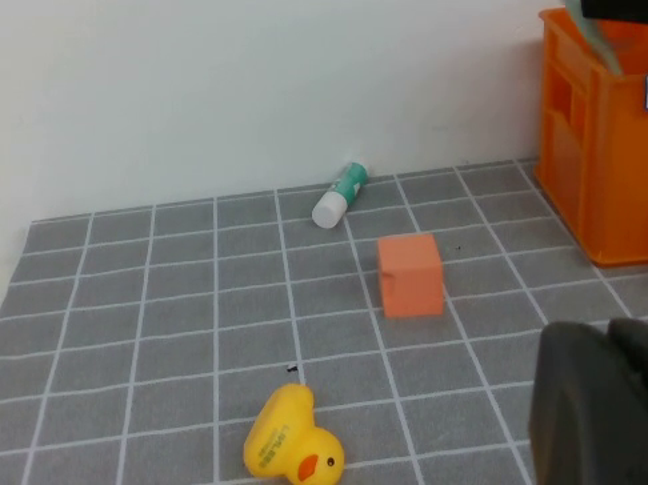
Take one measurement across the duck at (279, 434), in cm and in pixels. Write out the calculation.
Physical span ≈ 4.1 cm
Edges: (248, 434), (332, 434)
Span in the image = 332 − 248 = 84 px
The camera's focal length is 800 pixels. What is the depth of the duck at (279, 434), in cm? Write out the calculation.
Distance = focal length × physical span ÷ span in the image = 800 × 4.1 ÷ 84 = 39.0 cm
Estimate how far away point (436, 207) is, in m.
0.62
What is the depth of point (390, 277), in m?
0.49
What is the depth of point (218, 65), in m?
0.61
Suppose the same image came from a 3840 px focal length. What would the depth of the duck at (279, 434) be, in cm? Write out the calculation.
Distance = focal length × physical span ÷ span in the image = 3840 × 4.1 ÷ 84 = 187.4 cm
